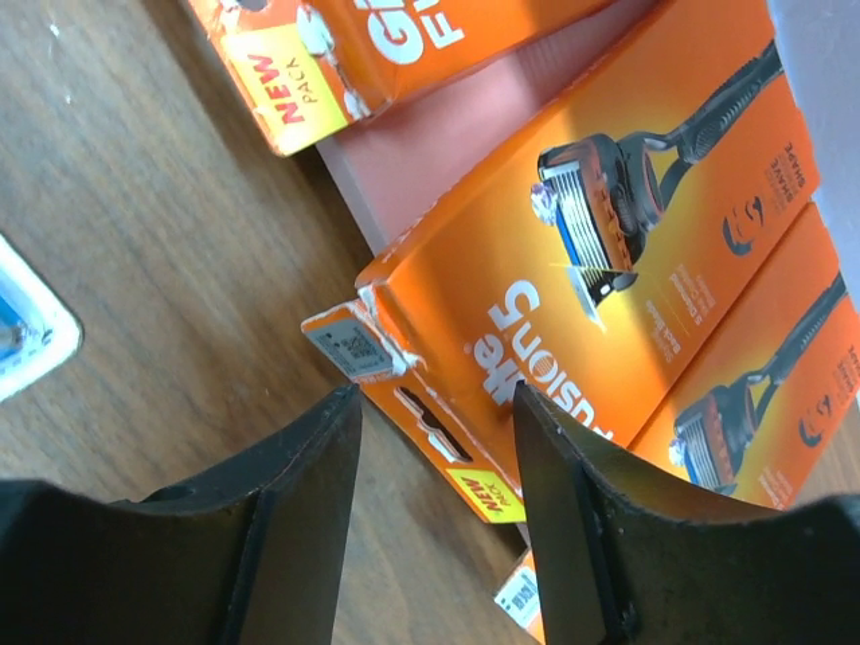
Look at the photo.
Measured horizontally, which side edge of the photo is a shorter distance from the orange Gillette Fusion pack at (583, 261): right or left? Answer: right
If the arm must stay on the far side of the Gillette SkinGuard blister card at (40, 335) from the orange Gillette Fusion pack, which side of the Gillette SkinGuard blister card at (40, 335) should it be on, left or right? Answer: left
